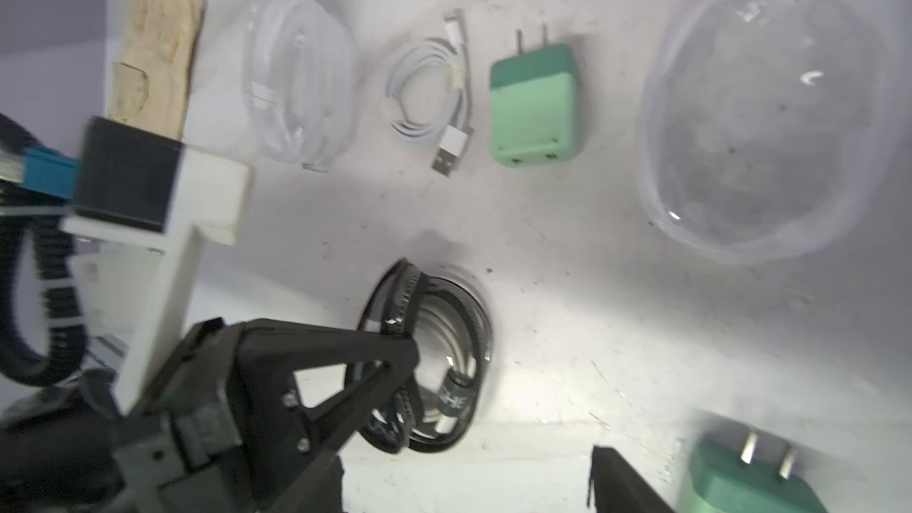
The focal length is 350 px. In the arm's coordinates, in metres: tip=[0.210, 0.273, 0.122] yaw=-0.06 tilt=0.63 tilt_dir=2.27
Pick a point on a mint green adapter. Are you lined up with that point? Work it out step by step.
Mint green adapter: at (756, 503)
Going straight down, the gripper lands at: (553, 365)
Offset right in the picture ≈ 0.084 m
Offset up in the picture ≈ -0.035 m
Picture right, in the arm's axes = (cos(yaw), sin(yaw)) = (cos(-0.06), sin(-0.06)) = (0.998, -0.060)
Picture up, in the arm's axes = (-sin(yaw), cos(yaw)) = (0.060, 0.998)
Move = offset right × picture right + offset up × picture up = 0.084 × (0.998, -0.060) + (-0.035) × (0.060, 0.998) = (0.082, -0.040) m
New position = tip + move = (0.210, 0.273) + (0.082, -0.040) = (0.292, 0.233) m
Distance to move = √(0.082² + (-0.040)²) = 0.091 m
Lined up (within 0.02 m)? 0.091 ≥ 0.02, so no
